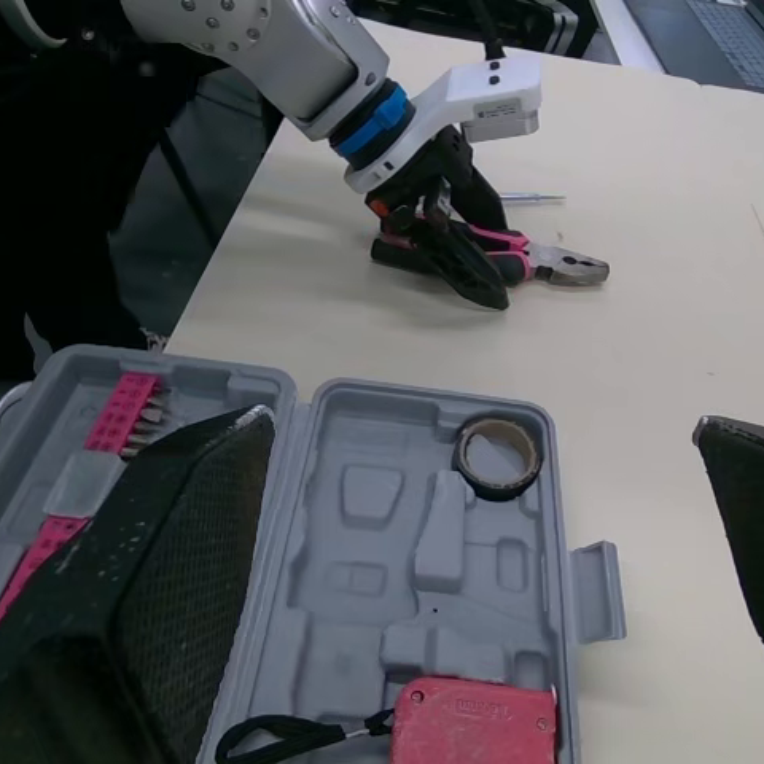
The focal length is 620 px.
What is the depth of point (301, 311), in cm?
36.2
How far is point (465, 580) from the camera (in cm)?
26.0
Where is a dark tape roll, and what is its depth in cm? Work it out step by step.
Pixel: (495, 428)
Endpoints: (463, 424), (526, 487)
Size in pixels = sqrt((526 - 463)^2 + (487 - 424)^2) = 89 px
Physical size: about 4.3 cm
Distance = focal length * physical size / size in pixels = 620 * 4.3 / 89 = 30.0 cm
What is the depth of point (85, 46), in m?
0.298
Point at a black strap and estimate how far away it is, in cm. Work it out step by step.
Pixel: (301, 736)
Endpoints: (219, 741), (386, 734)
Size in pixels = sqrt((386 - 219)^2 + (741 - 734)^2) = 167 px
Physical size: about 5.8 cm
Distance = focal length * physical size / size in pixels = 620 * 5.8 / 167 = 21.5 cm
